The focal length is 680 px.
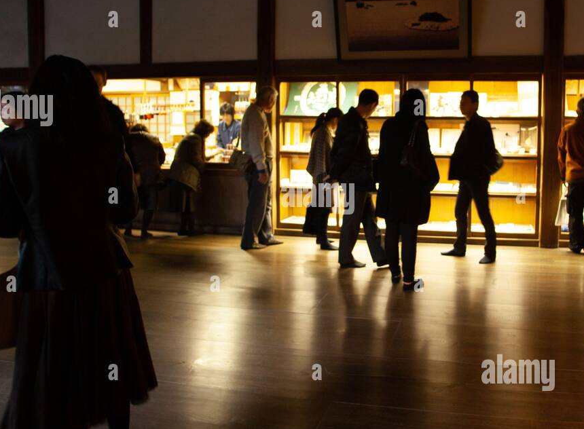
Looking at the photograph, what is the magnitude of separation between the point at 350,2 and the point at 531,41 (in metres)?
2.23

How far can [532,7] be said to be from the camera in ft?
26.3

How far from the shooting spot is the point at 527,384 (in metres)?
3.48

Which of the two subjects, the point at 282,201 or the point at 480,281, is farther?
the point at 282,201

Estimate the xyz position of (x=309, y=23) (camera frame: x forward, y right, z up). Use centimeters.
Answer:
(875, 23, 246)

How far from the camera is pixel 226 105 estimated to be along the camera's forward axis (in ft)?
30.7

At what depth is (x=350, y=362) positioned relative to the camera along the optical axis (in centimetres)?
383

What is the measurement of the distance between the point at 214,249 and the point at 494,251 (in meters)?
3.15

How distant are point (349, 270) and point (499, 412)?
3458mm

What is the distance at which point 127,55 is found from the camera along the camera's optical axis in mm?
9659

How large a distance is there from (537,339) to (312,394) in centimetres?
173

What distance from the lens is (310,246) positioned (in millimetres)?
8061

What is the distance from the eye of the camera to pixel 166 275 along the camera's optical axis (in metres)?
6.30

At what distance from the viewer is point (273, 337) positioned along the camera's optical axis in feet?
14.2

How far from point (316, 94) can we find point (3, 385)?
20.3 feet

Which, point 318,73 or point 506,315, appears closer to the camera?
point 506,315

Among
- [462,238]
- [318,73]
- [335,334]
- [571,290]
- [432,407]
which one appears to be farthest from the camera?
[318,73]

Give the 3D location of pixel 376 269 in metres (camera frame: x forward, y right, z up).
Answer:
(6.57, 0.83, -0.54)

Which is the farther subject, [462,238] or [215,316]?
[462,238]

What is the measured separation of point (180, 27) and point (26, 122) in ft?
23.9

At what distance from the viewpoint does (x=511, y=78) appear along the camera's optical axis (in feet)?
26.8

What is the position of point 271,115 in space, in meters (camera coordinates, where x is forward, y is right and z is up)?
(8.94, -0.27, 1.30)

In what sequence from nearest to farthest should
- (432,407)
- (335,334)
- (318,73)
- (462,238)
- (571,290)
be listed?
(432,407)
(335,334)
(571,290)
(462,238)
(318,73)
